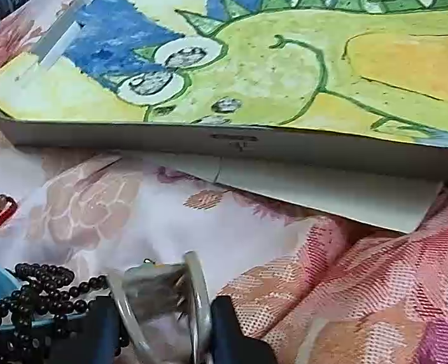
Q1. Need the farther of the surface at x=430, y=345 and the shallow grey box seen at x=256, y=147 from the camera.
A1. shallow grey box seen at x=256, y=147

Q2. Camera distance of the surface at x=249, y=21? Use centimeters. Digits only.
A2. 30.3

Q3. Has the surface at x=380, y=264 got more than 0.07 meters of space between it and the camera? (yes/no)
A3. Yes.

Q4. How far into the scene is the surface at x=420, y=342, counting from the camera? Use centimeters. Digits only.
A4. 11.4

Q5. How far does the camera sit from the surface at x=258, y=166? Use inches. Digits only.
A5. 8.3

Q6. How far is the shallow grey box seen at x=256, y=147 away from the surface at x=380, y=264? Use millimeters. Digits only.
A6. 85

